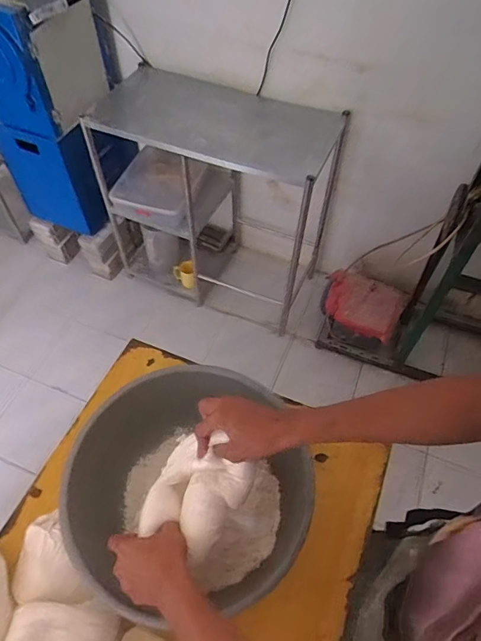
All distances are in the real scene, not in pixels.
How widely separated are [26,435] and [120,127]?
1120 millimetres

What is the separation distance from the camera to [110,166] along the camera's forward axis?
1.71 metres

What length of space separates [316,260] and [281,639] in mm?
1596

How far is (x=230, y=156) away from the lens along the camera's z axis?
1302mm

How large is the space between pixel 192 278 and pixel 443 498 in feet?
4.19

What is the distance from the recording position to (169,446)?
84.8 cm

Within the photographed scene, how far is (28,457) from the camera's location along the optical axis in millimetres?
1573

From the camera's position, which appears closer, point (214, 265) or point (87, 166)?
point (87, 166)

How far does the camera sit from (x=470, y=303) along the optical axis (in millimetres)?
1753

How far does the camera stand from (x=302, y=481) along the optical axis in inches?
29.16

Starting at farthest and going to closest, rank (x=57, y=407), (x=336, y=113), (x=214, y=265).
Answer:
(x=214, y=265), (x=57, y=407), (x=336, y=113)

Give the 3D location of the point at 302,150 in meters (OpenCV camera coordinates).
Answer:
(0.216, -0.587, 1.530)

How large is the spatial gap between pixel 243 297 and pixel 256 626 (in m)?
1.26

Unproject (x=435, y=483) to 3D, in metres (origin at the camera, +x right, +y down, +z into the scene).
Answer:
(0.690, 0.575, 1.569)

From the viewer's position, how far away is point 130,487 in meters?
0.81

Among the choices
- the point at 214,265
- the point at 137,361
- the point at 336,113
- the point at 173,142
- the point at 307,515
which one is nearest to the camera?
the point at 307,515

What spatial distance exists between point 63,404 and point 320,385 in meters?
1.13

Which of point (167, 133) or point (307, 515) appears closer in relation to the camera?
point (307, 515)

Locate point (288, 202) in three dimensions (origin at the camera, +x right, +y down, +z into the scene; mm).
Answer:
(195, -482, 1818)

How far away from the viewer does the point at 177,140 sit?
4.386 ft

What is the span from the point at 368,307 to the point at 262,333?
0.50m

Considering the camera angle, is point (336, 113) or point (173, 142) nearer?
point (173, 142)

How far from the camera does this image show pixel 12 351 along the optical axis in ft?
6.03
